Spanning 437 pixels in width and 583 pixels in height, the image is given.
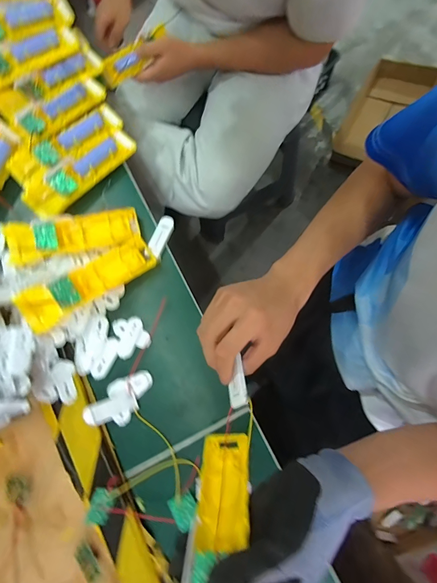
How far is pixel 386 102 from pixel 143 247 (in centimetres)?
125.9

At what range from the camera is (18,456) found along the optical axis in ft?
1.187

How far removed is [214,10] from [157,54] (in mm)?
131

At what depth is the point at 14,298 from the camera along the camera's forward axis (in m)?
0.364

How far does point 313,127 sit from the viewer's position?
1330mm

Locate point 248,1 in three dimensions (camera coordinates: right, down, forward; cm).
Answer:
(5.1, -49.4, 55.5)

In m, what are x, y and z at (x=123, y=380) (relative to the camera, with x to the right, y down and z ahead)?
(-0.114, 0.106, 0.388)

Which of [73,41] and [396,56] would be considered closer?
[73,41]

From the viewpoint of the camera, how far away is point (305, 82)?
0.670 meters

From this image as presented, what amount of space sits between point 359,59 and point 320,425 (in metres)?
1.537

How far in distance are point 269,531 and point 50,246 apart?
0.368 m

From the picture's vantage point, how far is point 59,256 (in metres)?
0.409

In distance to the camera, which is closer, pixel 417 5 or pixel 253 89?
pixel 253 89

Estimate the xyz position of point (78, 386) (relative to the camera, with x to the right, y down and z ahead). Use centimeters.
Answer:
(-16.4, 11.2, 38.1)

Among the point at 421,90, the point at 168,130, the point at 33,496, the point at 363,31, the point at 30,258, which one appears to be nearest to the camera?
the point at 33,496

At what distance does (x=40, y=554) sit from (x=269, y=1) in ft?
2.687

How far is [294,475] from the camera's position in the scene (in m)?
0.269

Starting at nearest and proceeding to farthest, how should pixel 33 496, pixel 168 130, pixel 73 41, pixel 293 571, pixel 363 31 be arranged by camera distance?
pixel 293 571 → pixel 33 496 → pixel 73 41 → pixel 168 130 → pixel 363 31

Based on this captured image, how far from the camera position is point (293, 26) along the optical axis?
543 mm

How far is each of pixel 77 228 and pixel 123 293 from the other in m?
0.101

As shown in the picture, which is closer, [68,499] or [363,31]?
[68,499]

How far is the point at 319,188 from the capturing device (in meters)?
1.264

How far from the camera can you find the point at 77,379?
382mm
